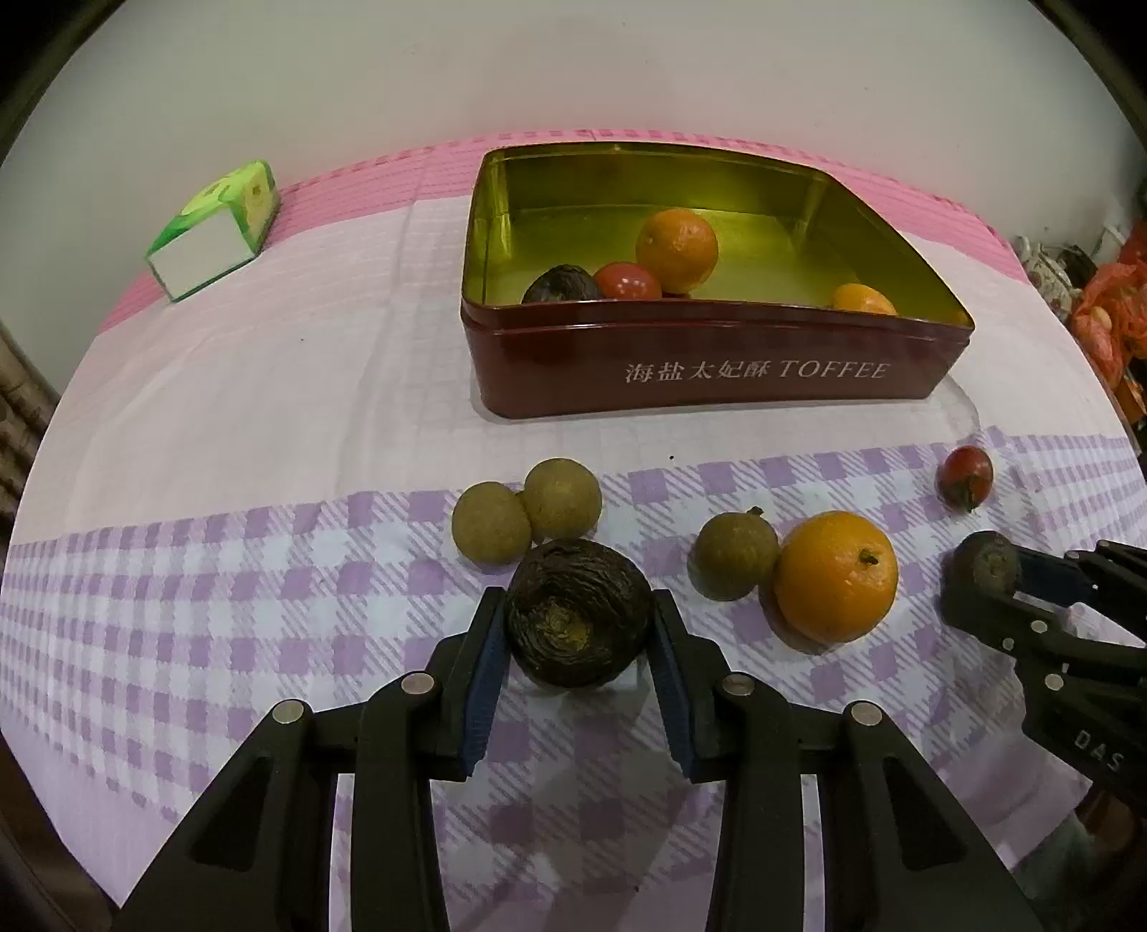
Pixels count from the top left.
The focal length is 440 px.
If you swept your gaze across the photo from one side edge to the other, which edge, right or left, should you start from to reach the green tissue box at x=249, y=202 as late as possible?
Right.
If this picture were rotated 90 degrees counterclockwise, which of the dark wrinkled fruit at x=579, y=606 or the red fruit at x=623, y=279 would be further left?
The red fruit.
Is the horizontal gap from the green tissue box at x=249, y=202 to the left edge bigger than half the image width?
No.
